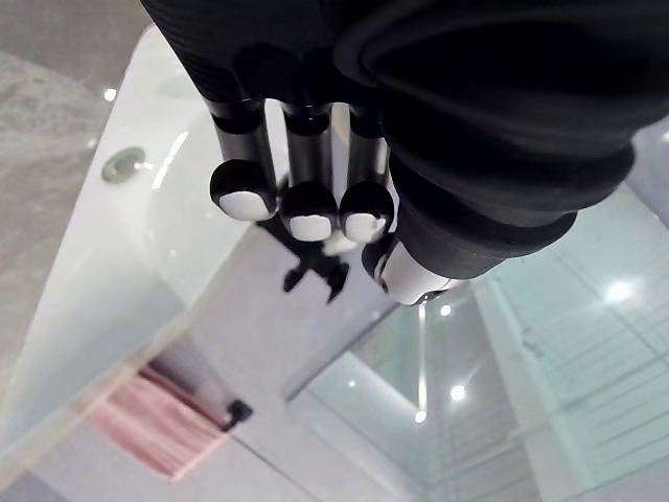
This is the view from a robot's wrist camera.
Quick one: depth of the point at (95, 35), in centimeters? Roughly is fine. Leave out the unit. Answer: 21
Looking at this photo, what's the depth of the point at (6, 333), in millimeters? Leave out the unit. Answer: 300
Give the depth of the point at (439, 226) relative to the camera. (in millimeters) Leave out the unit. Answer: 71
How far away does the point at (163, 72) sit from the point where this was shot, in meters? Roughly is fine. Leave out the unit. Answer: 0.28
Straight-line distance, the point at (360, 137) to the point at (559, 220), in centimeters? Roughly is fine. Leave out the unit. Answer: 7
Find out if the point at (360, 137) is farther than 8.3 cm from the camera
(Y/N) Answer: Y.
